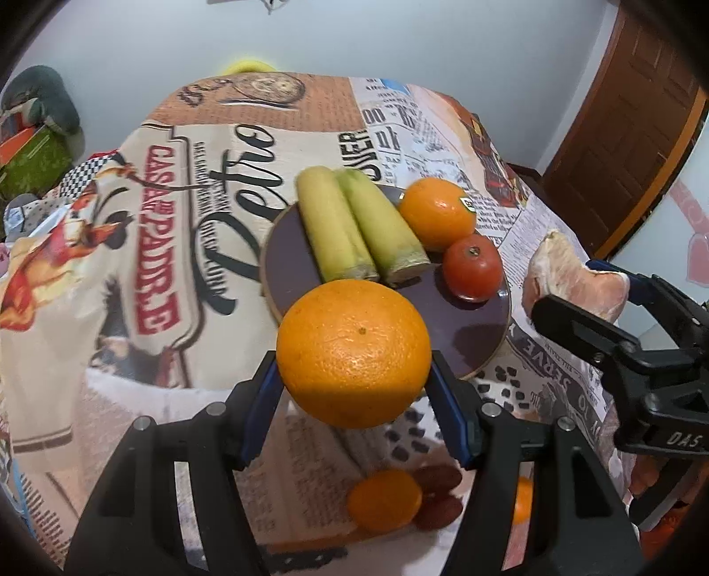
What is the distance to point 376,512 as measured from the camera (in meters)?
0.09

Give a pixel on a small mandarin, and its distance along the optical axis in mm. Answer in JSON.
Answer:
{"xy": [385, 506], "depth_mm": 95}

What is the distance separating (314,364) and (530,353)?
0.644 feet

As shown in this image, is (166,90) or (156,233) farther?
(166,90)

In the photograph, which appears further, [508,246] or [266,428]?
[508,246]

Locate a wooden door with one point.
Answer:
(620, 133)

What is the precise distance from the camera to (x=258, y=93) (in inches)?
13.24

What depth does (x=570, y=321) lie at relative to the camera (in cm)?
8.3

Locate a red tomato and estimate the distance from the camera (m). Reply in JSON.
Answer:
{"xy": [471, 268], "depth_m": 0.176}

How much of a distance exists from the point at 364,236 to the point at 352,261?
3.8cm

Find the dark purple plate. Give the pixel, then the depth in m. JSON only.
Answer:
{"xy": [473, 337], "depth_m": 0.180}

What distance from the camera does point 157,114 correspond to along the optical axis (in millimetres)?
257

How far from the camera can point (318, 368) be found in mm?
87

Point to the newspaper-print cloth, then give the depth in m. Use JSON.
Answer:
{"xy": [177, 222], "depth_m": 0.210}

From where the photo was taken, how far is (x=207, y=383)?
14.0cm

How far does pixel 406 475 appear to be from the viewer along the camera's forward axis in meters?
0.11

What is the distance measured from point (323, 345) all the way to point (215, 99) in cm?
41.9

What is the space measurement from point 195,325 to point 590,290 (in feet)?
0.75

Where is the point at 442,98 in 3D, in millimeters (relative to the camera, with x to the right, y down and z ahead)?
(173, -376, 432)

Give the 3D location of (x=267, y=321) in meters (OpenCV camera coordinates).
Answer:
(-0.057, 0.023, 0.169)

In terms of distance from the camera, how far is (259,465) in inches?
4.71

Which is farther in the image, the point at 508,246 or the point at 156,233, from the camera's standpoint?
the point at 508,246
